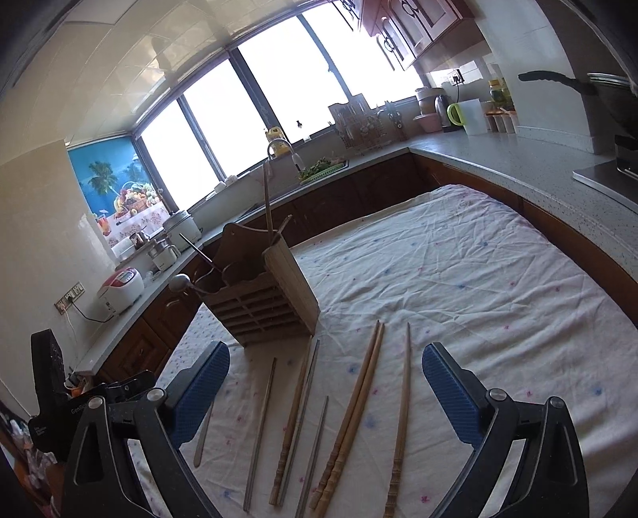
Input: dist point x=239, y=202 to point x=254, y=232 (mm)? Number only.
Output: 1775
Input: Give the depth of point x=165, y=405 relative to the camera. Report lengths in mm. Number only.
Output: 61
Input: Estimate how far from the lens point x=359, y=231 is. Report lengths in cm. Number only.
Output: 56.4
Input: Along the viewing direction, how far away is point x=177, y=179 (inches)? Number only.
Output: 79.7
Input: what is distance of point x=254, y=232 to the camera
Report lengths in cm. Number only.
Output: 33.9
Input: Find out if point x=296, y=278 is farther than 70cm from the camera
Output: No
